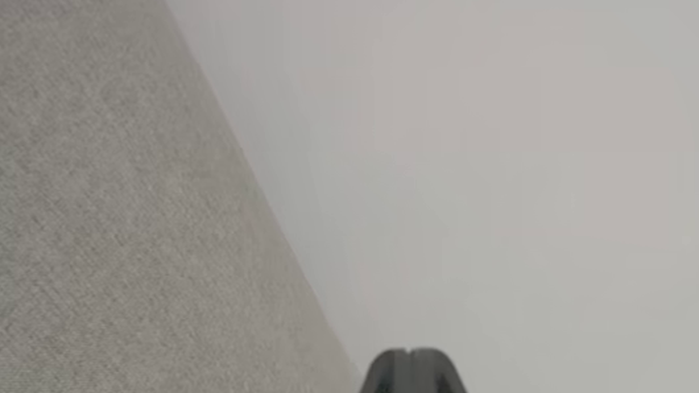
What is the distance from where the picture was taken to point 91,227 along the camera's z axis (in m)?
0.247

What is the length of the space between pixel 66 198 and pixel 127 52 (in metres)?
0.104

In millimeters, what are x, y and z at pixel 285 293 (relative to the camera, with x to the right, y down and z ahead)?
(-37, 59, 395)

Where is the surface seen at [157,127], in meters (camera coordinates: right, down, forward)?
(-0.089, -0.032, 0.321)

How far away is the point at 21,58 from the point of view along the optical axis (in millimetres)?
246

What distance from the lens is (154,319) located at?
0.262m

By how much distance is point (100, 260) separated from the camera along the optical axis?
9.69 inches

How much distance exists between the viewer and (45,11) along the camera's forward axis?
0.887 ft

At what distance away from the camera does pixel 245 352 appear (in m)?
0.318

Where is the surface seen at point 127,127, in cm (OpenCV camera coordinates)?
(-9.4, -2.9, 29.4)

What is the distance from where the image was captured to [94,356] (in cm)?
22.5

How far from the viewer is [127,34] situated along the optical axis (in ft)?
1.072

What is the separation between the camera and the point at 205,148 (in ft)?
1.178
